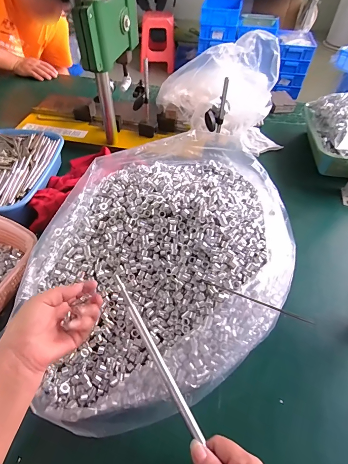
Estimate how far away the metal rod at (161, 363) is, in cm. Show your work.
Edge pixels: (114, 274), (204, 445)
True size ~ 23.3 cm
Size in the image = sqrt((204 - 114)**2 + (445 - 274)**2) = 193 px
Focal length ~ 300 px
Depth = focal length * true size / size in the image = 300 * 23.3 / 193 = 36.2 cm
